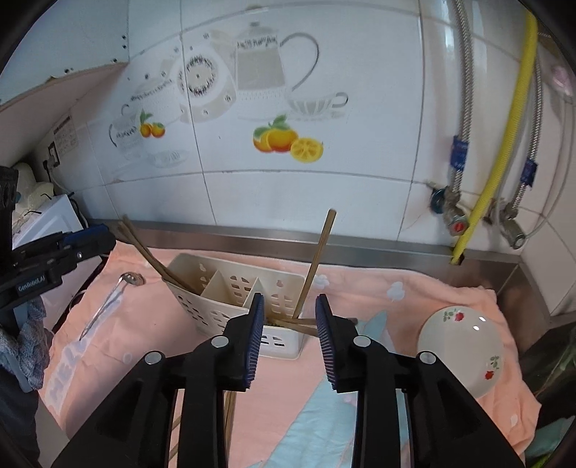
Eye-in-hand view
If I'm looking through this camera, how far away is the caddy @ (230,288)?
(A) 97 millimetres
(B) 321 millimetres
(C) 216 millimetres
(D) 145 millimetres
(B)
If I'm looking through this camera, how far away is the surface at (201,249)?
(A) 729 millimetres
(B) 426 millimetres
(B)
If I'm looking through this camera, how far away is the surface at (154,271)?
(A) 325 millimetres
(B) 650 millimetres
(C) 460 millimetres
(C)
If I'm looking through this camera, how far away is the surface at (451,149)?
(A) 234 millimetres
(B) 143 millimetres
(A)
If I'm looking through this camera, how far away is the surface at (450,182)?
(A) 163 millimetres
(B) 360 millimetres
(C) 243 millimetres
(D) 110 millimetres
(C)
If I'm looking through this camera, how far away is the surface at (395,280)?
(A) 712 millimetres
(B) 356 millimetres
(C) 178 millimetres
(B)
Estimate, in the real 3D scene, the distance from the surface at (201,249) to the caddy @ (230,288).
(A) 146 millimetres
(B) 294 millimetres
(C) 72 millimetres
(A)
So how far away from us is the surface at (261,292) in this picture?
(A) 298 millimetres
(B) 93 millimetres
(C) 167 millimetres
(A)
